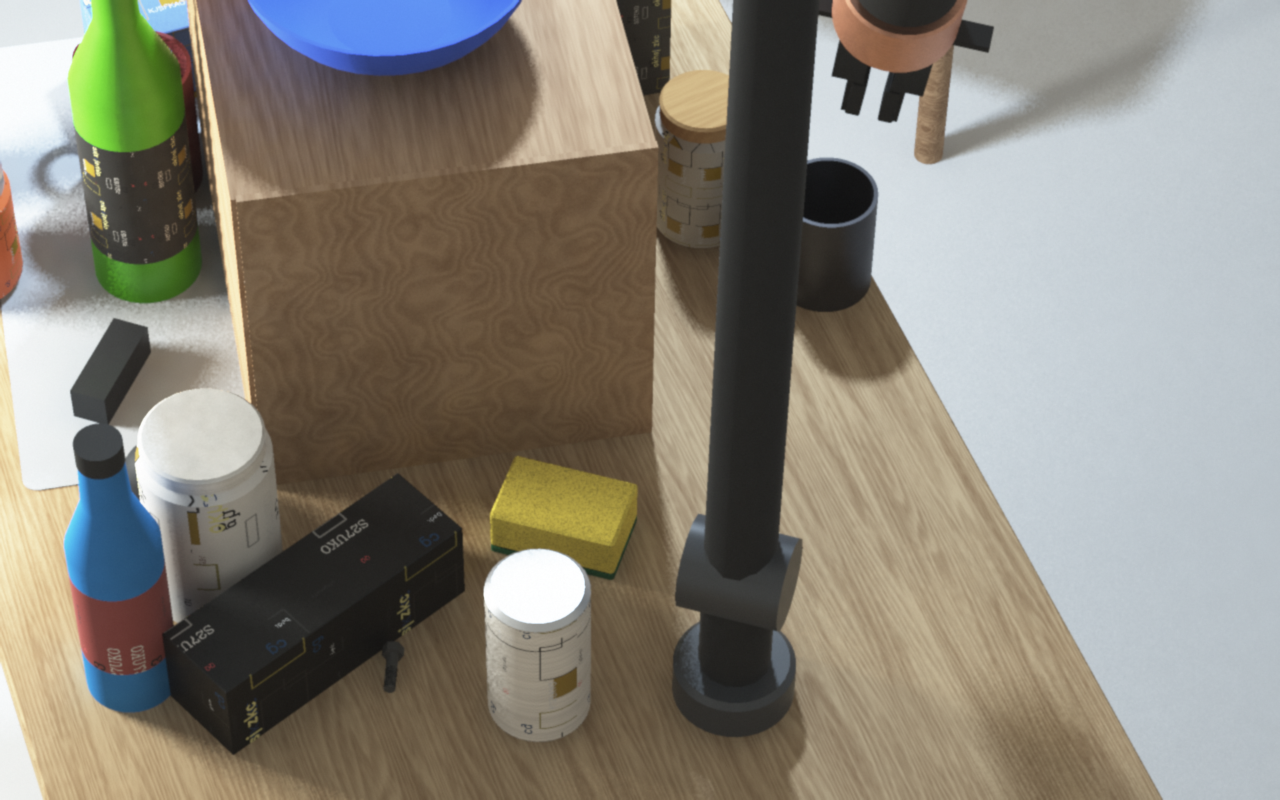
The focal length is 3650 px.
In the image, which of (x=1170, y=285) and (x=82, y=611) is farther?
(x=1170, y=285)

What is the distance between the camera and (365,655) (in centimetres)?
236.2

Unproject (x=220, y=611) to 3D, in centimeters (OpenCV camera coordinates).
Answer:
(-26.6, 13.4, 230.8)

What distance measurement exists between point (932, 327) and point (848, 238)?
0.872 m

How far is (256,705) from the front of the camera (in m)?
2.301

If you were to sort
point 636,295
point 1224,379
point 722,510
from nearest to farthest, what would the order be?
point 722,510, point 636,295, point 1224,379

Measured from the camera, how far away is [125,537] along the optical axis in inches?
87.57

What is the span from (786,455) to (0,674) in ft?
3.001

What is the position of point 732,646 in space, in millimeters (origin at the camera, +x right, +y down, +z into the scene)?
(58, 154, 2282)

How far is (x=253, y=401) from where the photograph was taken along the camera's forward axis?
240.1 centimetres

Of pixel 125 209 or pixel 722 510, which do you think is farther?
pixel 125 209

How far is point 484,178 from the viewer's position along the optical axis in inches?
89.92

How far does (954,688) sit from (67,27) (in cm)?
159.8

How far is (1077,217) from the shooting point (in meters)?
3.481

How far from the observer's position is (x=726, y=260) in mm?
2048

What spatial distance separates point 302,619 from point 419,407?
0.197 metres

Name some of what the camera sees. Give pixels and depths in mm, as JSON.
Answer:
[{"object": "jar", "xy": [691, 157], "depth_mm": 2541}, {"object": "mug", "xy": [836, 235], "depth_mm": 2518}]

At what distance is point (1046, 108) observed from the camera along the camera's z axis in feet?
11.744
